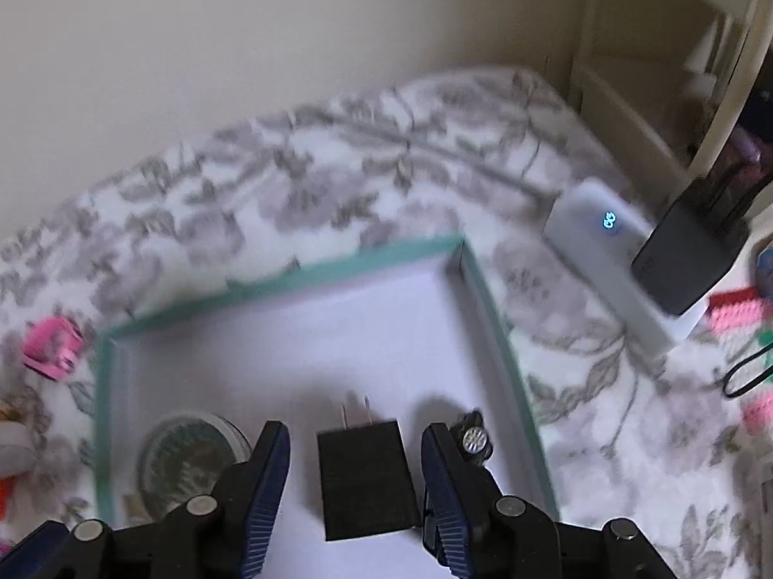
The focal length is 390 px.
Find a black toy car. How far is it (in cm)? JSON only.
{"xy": [476, 441], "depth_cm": 15.5}
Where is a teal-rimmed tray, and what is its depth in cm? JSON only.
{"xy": [281, 288], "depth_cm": 21.7}
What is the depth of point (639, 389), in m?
0.181
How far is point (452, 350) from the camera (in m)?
0.208
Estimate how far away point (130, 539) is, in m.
0.067
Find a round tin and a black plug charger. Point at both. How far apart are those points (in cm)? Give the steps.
Round tin: at (185, 460), depth ≈ 17.5 cm
Black plug charger: at (367, 479), depth ≈ 15.9 cm
Offset in the image plane ≈ 8.9 cm
Depth offset = 17.5 − 15.9 = 1.6 cm
Straight-line distance = √(offset in the image plane² + depth offset²) = √(8.9² + 1.6²) = 9.0 cm
